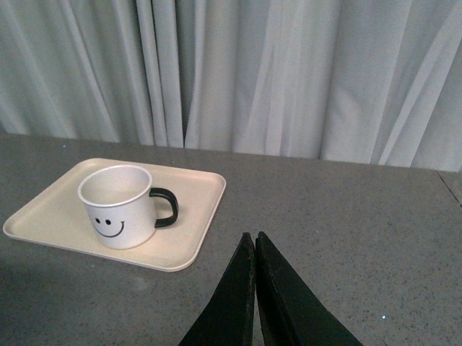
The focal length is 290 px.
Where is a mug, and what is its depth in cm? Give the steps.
Pixel: (116, 194)
Edges: (113, 166), (147, 240)
Apparent size = sqrt((147 - 113)^2 + (240 - 166)^2) = 81 px
Real size ≈ 11.8 cm
Depth = focal length * real size / apparent size = 290 * 11.8 / 81 = 42.2 cm
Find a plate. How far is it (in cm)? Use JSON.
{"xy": [53, 220], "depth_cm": 45.4}
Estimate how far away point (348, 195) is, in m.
0.51
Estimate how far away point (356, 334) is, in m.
0.30
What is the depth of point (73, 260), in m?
0.39
